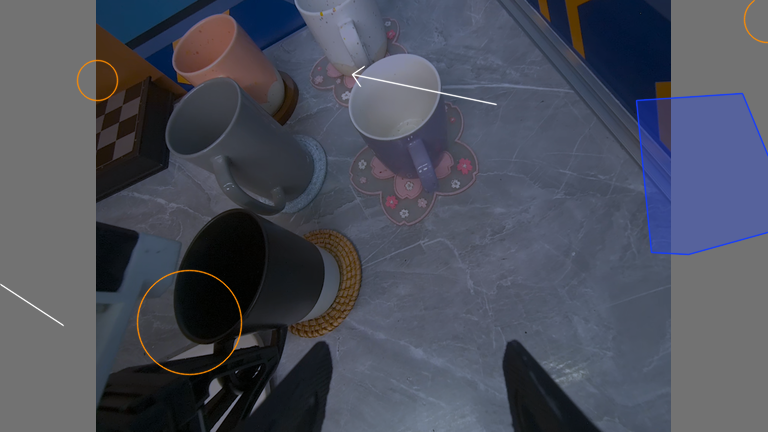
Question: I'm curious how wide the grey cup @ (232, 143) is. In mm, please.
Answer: 80

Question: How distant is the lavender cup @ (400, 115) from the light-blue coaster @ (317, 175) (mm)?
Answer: 126

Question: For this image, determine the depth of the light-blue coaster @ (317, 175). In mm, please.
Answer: 325

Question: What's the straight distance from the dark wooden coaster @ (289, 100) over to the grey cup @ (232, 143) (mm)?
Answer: 179

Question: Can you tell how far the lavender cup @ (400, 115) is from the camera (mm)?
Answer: 300

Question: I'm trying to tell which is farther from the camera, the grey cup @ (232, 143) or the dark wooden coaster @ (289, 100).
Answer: dark wooden coaster

